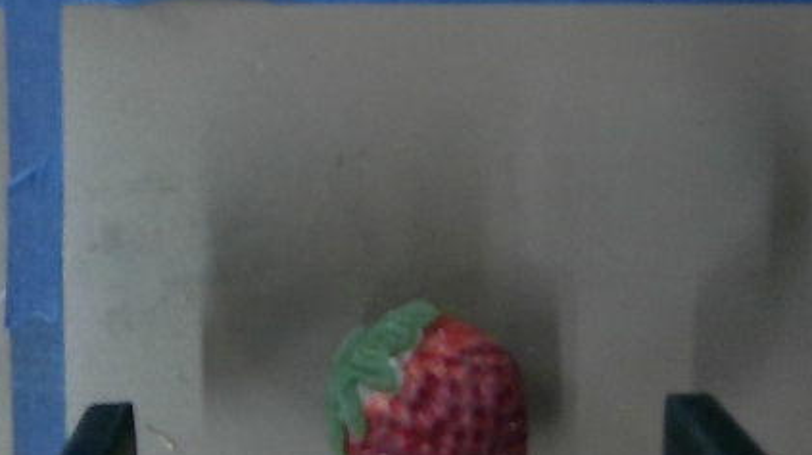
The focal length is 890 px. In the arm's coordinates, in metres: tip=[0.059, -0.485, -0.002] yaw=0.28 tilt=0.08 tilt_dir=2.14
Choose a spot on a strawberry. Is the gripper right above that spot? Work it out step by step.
Strawberry: pixel (429, 419)
Where the gripper would land: (394, 422)
Offset right in the image: about 0.004 m
Offset up in the image: about 0.010 m
Image right, in the arm's axes = (cos(yaw), sin(yaw)) = (cos(0.28), sin(0.28)) = (0.961, 0.276)
Image up, in the arm's axes = (-sin(yaw), cos(yaw)) = (-0.276, 0.961)
Move = offset right * image right + offset up * image up = 0.004 * (0.961, 0.276) + 0.010 * (-0.276, 0.961) = (0.001, 0.011) m
Goal = tip + move = (0.059, -0.485) + (0.001, 0.011) = (0.060, -0.474) m
Distance to move = sqrt(0.001^2 + 0.011^2) = 0.011 m
Lined up (within 0.02 m)? 0.011 < 0.02, so yes
